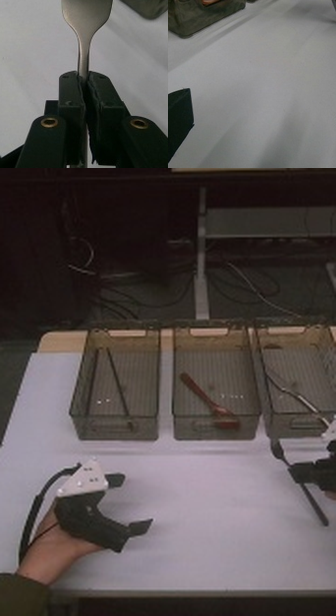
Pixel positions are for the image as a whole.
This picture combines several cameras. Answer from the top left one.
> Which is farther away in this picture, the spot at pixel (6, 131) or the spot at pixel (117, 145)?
the spot at pixel (6, 131)
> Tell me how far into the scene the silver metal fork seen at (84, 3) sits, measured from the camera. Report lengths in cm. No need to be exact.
9 cm
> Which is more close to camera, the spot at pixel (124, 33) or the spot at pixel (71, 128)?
the spot at pixel (71, 128)
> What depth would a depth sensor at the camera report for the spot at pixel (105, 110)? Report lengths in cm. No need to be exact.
7 cm
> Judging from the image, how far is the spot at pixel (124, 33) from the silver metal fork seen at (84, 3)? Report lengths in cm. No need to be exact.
12 cm
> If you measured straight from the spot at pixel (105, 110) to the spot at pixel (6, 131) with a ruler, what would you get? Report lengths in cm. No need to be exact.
12 cm
